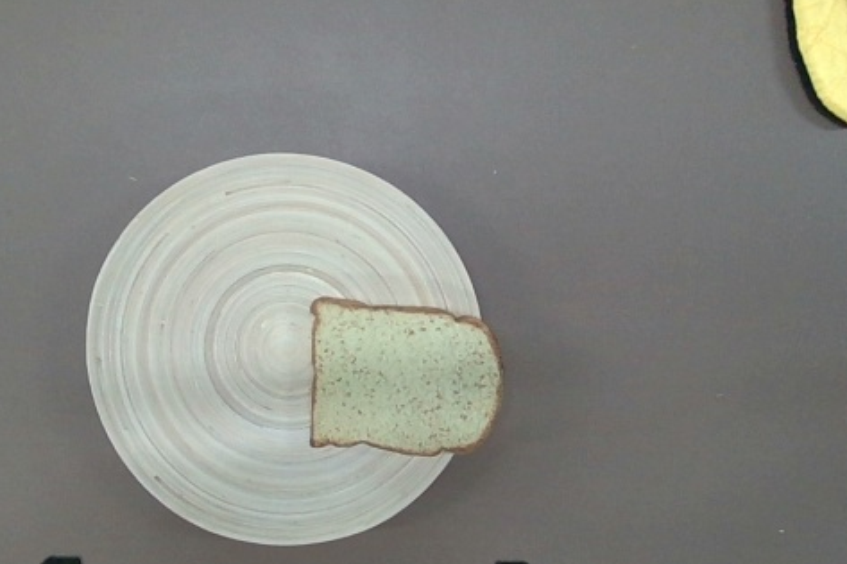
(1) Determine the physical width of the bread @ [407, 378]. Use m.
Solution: about 0.141m
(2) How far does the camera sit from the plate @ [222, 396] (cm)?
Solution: about 55.2cm
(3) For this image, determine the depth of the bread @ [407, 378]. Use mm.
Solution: about 513mm
